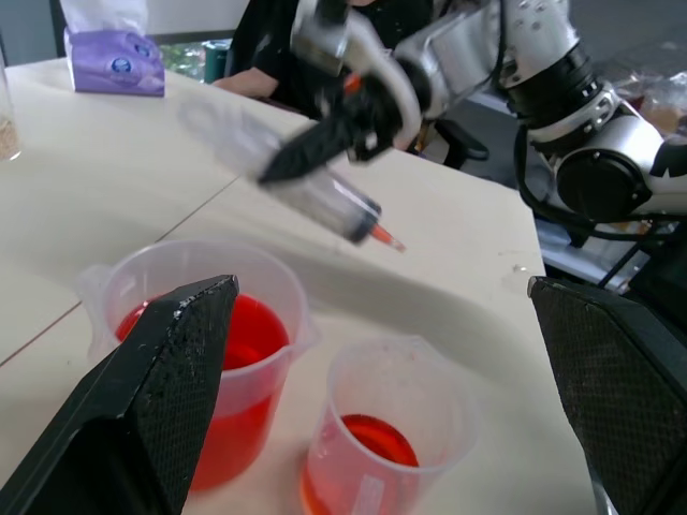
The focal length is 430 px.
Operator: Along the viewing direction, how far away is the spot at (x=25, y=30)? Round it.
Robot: 79 centimetres
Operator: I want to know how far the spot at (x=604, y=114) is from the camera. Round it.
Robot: 30 centimetres
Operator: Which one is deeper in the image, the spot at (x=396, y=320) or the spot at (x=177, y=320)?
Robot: the spot at (x=396, y=320)
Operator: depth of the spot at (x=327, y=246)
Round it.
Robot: 41 centimetres
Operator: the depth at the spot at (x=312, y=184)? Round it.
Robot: 27 centimetres
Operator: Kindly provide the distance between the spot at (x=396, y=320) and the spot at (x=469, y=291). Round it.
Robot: 11 centimetres
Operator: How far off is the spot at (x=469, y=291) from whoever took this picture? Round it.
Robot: 42 centimetres
